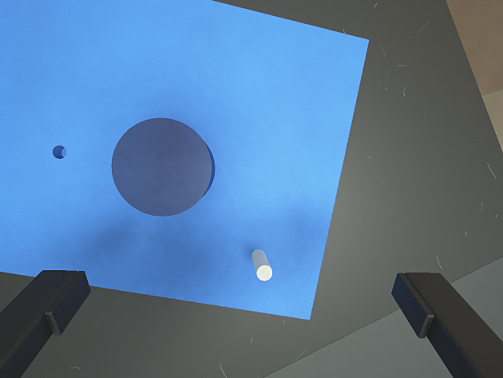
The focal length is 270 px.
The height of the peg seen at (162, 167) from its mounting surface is 3.5 cm.
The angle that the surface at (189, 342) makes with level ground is 0 degrees.
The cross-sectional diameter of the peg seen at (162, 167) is 4.5 cm.
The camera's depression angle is 84 degrees.
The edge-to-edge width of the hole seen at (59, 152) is 0.8 cm.
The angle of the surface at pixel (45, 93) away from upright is 90 degrees.
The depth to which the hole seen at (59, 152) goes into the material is 0.8 cm.
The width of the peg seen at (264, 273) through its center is 0.8 cm.
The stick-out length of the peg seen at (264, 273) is 2.8 cm.
